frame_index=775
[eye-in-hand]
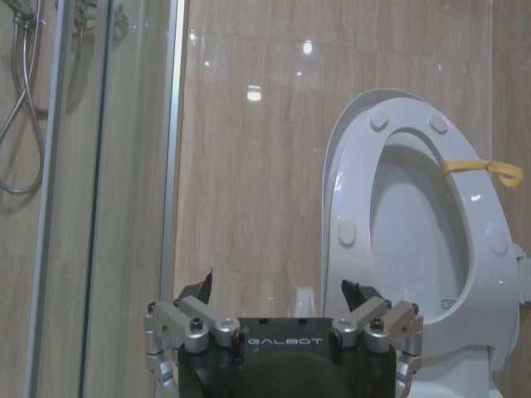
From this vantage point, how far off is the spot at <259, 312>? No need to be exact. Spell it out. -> Eighty-three centimetres.
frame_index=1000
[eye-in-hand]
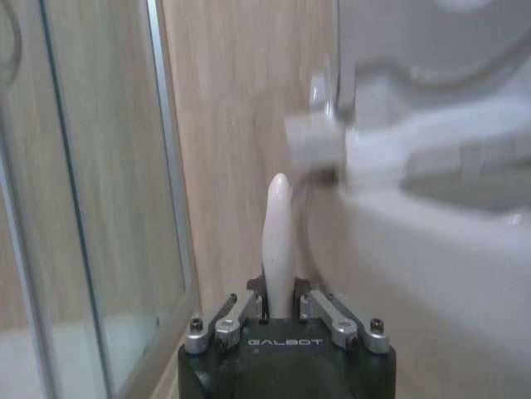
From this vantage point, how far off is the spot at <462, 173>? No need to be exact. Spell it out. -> Thirty-seven centimetres.
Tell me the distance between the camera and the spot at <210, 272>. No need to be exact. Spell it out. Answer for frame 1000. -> Seventy-four centimetres.
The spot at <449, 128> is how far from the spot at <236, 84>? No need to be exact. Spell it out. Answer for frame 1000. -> Fifty-three centimetres.
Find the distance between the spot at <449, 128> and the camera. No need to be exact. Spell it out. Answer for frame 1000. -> Thirty-eight centimetres.
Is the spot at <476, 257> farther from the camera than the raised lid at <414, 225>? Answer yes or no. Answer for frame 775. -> No.
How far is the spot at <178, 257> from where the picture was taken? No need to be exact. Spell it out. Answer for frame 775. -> Eighty-one centimetres.
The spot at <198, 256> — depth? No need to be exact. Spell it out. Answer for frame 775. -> Eighty-two centimetres.
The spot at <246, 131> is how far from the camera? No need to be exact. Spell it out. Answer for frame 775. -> Eighty-eight centimetres.
